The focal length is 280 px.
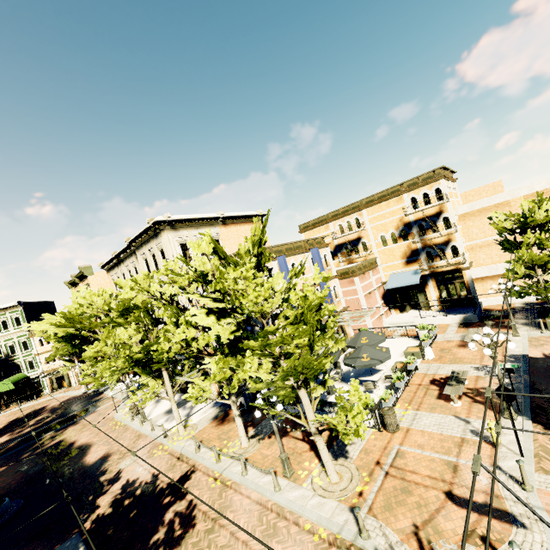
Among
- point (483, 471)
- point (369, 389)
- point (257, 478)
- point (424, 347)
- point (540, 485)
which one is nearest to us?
point (540, 485)

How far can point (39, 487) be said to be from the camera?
52.7ft

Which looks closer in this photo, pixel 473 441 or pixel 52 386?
pixel 473 441

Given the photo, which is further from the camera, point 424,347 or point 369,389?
point 424,347

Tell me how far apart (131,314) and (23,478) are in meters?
13.9

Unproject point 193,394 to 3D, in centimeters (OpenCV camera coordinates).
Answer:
(-376, 555, 1273)

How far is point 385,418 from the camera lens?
11859 mm

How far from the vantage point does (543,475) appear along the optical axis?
8367mm

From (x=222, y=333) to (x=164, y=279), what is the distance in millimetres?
15104

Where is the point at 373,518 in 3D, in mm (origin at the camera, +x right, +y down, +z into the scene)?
(3019, 7475, 8438)

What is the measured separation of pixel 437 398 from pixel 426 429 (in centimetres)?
248

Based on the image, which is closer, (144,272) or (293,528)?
(293,528)

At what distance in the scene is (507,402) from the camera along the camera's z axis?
29.5 feet

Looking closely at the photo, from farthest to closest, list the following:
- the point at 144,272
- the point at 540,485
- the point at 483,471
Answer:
the point at 144,272, the point at 483,471, the point at 540,485

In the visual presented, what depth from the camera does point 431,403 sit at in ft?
43.0

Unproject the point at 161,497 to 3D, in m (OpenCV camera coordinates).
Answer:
(-5.05, 9.93, 12.29)

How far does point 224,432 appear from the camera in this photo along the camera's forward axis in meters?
15.9

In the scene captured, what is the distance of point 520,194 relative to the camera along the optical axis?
70.6 feet

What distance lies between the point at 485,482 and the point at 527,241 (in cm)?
1350

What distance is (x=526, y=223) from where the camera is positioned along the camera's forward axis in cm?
1580

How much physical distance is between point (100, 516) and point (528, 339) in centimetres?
2442

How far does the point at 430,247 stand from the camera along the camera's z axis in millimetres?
24359

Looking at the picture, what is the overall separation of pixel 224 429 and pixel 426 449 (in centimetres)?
1079
